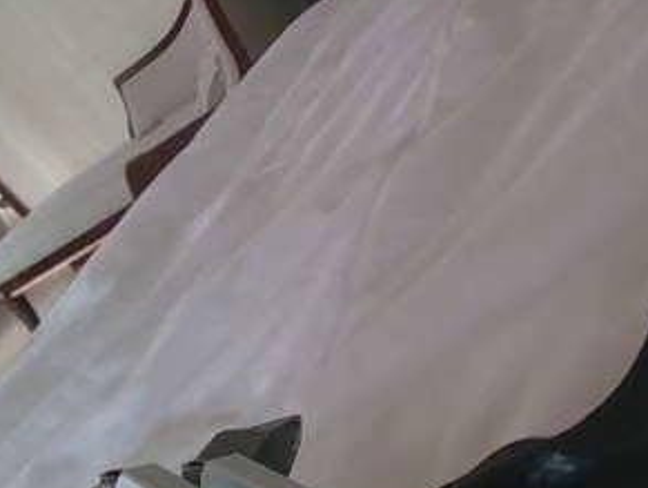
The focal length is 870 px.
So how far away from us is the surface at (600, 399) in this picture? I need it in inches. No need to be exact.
12

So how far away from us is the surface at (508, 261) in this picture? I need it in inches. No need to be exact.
16

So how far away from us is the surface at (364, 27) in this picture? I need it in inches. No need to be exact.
45

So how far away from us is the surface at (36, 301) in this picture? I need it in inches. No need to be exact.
178

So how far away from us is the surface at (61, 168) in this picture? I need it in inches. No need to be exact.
175

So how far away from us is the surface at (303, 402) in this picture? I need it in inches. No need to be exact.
17

